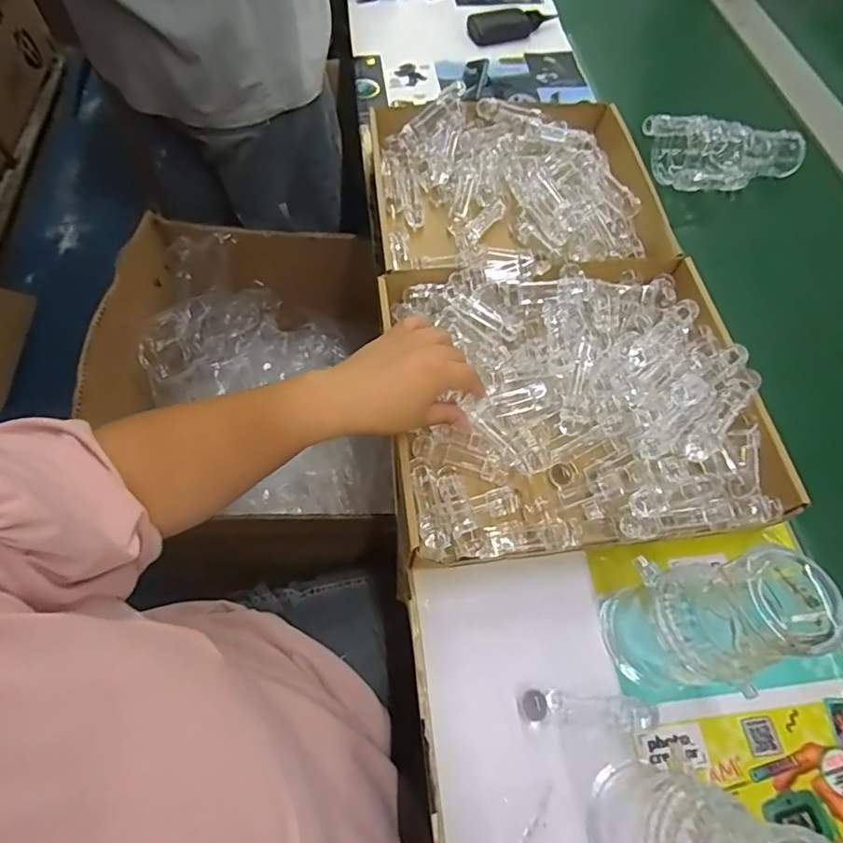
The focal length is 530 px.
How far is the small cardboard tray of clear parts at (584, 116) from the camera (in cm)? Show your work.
Edges: (374, 190), (651, 180)
Physical size ≈ 31.3 cm
Apparent size = sqrt((651 - 374)^2 + (190 - 180)^2) = 277 px
Distance from the camera = focal length * physical size / apparent size = 530 * 31.3 / 277 = 59.9 cm
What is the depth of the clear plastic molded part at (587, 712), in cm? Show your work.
Edges: (517, 705), (657, 716)
Physical size ≈ 10.2 cm
Apparent size = sqrt((657 - 517)^2 + (716 - 705)^2) = 140 px
Distance from the camera = focal length * physical size / apparent size = 530 * 10.2 / 140 = 38.6 cm
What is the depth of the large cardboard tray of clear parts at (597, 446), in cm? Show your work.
Edges: (421, 559), (757, 394)
Physical size ≈ 33.3 cm
Apparent size = sqrt((757 - 421)^2 + (559 - 394)^2) = 374 px
Distance from the camera = focal length * physical size / apparent size = 530 * 33.3 / 374 = 47.2 cm
